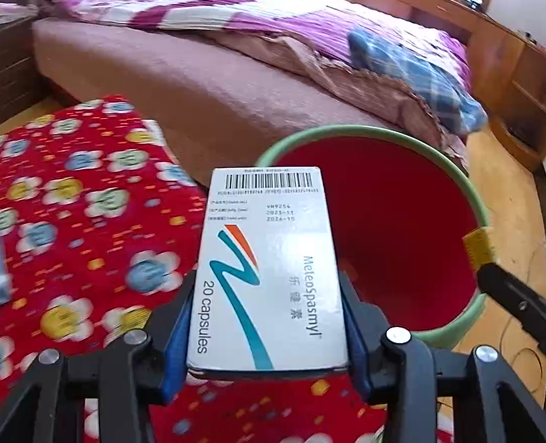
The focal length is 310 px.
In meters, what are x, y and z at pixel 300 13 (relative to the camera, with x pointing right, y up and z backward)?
(0.119, 0.883, -1.089)

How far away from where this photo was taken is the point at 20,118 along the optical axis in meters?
1.150

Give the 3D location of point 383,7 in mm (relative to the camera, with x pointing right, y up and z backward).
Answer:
(1005, 1898, -2141)

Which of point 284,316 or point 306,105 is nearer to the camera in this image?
point 284,316

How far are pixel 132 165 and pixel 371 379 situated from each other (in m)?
0.272

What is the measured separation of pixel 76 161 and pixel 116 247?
0.416 feet

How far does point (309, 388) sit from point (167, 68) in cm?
78.7

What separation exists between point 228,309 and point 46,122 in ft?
1.236

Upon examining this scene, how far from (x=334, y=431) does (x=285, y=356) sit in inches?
4.43

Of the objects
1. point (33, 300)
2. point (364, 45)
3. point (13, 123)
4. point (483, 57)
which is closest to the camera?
point (33, 300)

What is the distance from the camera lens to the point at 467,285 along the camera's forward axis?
0.814ft

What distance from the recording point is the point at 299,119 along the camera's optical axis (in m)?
0.587

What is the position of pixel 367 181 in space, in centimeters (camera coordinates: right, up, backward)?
(11.6, 4.7, -36.1)

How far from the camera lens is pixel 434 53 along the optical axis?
1.033m

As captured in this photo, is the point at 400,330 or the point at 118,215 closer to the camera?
the point at 400,330

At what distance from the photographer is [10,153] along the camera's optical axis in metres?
0.258

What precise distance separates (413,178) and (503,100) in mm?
2317

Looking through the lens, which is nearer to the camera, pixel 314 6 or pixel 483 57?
pixel 314 6

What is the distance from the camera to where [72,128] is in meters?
0.301

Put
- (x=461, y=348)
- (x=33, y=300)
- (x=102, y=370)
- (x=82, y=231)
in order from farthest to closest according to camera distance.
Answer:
(x=461, y=348), (x=82, y=231), (x=33, y=300), (x=102, y=370)

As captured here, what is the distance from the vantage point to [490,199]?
1282 millimetres

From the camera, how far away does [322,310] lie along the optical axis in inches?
3.70

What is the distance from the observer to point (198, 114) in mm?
685
